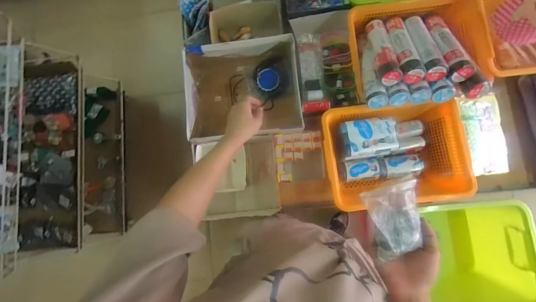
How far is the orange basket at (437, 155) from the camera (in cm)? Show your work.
Edges: (324, 161), (468, 145)
True span ≈ 41.7 cm
Span in pixels = sqrt((468 - 324)^2 + (161 - 145)^2) = 145 px
Focal length ≈ 240 px
Distance from the camera = focal length * true span / span in pixels = 240 * 41.7 / 145 = 69.0 cm
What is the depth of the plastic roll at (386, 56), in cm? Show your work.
Edges: (370, 21), (394, 84)
True span ≈ 18.3 cm
Span in pixels = sqrt((394 - 370)^2 + (84 - 21)^2) = 67 px
Distance from the camera = focal length * true span / span in pixels = 240 * 18.3 / 67 = 65.6 cm
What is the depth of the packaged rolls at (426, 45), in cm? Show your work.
Edges: (414, 16), (439, 80)
True span ≈ 18.6 cm
Span in pixels = sqrt((439 - 414)^2 + (80 - 16)^2) = 69 px
Distance from the camera = focal length * true span / span in pixels = 240 * 18.6 / 69 = 64.7 cm
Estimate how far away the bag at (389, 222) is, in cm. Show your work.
Edges: (386, 181), (406, 252)
True span ≈ 12.4 cm
Span in pixels = sqrt((406 - 386)^2 + (252 - 181)^2) = 74 px
Distance from the camera = focal length * true span / span in pixels = 240 * 12.4 / 74 = 40.2 cm
